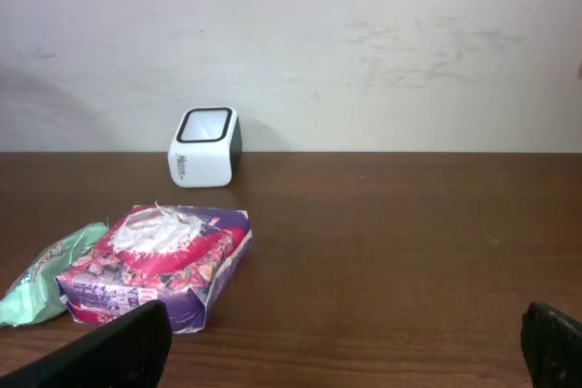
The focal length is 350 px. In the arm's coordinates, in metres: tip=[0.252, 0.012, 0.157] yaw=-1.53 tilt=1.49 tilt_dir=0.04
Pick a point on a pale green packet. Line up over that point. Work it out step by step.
Pale green packet: at (29, 303)
Spot straight below the gripper: below the image
Offset right in the image ≈ -0.260 m
Offset up in the image ≈ 0.135 m
Image right, in the arm's axes = (cos(yaw), sin(yaw)) = (cos(-1.53), sin(-1.53)) = (0.041, -0.999)
Image up, in the arm's axes = (-sin(yaw), cos(yaw)) = (0.999, 0.041)
Move = offset right × image right + offset up × image up = -0.260 × (0.041, -0.999) + 0.135 × (0.999, 0.041) = (0.124, 0.265) m
New position = tip + move = (0.252, 0.012) + (0.124, 0.265) = (0.376, 0.277) m
Length of the move = √(0.124² + 0.265²) = 0.293 m
Lined up to begin with (within 0.02 m)? 0.293 ≥ 0.02, so no
